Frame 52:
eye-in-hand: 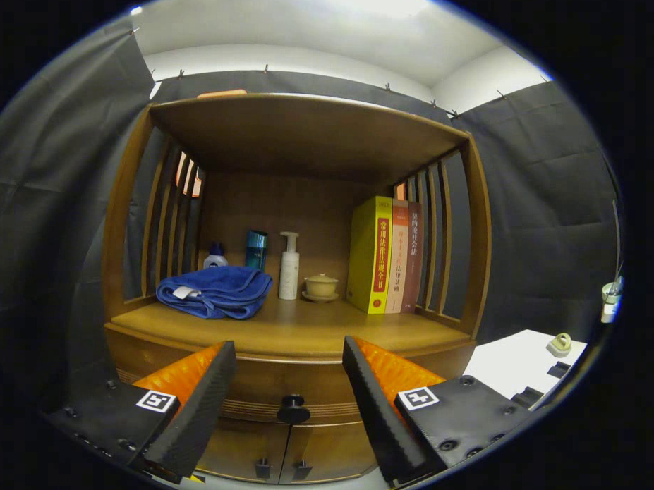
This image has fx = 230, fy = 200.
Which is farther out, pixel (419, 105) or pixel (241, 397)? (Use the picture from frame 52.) Pixel (419, 105)
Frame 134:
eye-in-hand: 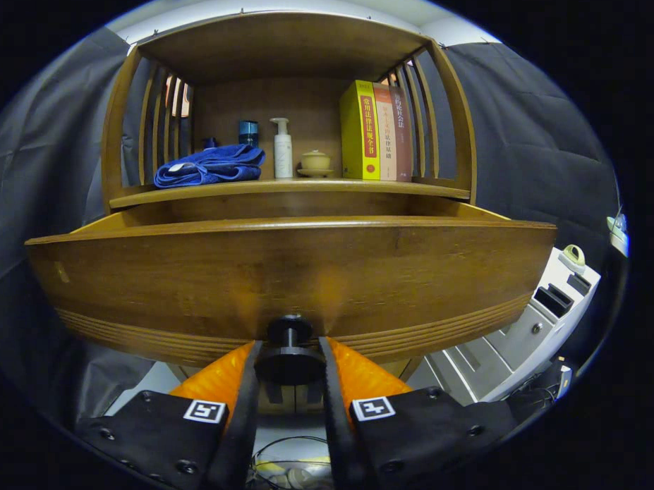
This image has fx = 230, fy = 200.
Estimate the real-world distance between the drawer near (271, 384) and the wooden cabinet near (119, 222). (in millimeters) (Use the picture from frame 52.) 340 mm
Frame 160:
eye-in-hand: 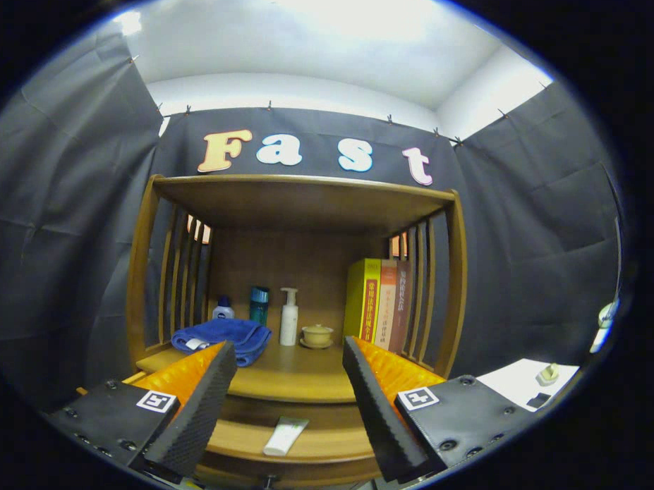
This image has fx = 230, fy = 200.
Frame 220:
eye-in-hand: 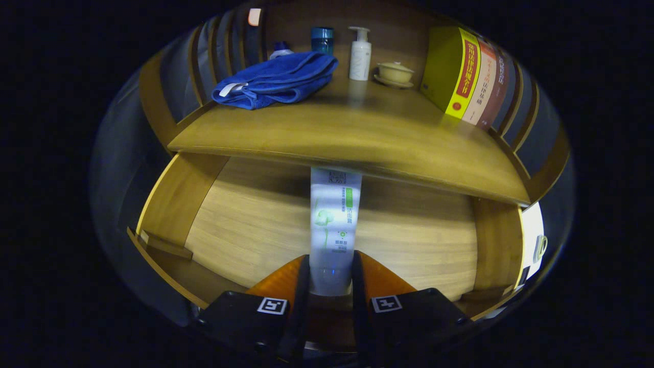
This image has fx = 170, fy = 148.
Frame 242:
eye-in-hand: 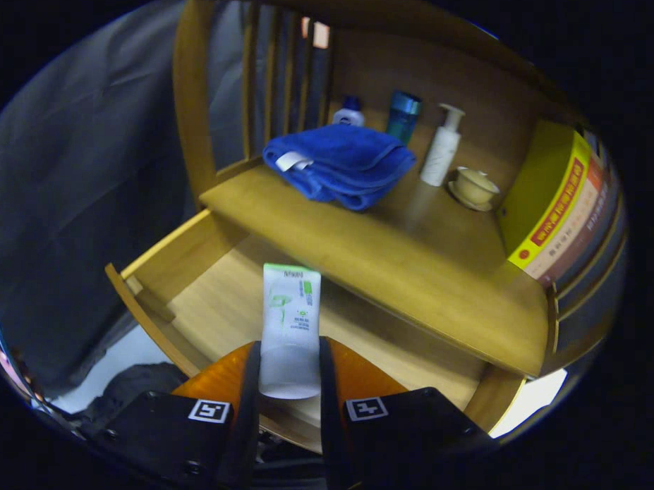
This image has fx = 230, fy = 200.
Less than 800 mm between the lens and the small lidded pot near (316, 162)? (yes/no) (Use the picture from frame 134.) Yes
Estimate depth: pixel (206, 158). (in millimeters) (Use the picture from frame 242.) 229 mm
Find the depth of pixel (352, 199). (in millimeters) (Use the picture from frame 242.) 297 mm
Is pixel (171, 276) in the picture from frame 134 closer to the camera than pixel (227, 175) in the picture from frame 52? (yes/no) Yes
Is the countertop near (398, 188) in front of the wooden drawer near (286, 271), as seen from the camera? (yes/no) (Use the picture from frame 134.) No
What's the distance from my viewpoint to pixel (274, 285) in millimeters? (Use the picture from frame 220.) 83 mm
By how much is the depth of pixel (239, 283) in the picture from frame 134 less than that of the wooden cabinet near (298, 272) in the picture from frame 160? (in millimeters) 576 mm
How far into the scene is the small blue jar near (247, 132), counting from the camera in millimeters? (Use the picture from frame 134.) 525 mm
